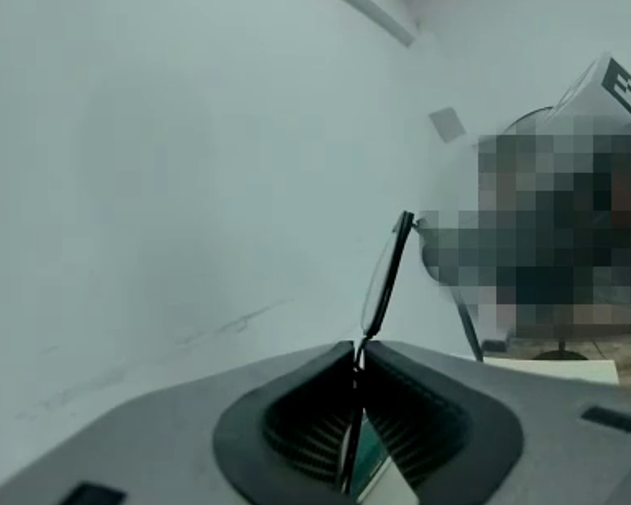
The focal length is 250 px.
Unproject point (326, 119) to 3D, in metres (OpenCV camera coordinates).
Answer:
(0.023, -0.376, 0.641)

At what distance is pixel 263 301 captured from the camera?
498 mm

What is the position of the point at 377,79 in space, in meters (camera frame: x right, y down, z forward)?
(0.239, -0.712, 0.854)

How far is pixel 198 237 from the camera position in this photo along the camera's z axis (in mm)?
422

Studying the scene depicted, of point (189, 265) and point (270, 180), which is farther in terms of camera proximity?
point (270, 180)

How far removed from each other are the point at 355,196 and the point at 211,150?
0.416 meters

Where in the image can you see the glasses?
(385, 270)

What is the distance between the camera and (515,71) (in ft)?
2.978

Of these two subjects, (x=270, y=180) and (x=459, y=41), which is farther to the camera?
(x=459, y=41)

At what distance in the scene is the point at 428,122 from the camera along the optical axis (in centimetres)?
116.6

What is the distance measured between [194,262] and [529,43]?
1.890 m

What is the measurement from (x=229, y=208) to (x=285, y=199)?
0.131 metres

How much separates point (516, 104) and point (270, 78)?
1.378 meters

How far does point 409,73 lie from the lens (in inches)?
43.63

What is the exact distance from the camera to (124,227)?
0.344 meters

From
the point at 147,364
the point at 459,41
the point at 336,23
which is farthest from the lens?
the point at 459,41

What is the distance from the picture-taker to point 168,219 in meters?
0.390

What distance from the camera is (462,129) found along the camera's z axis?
1.172 metres
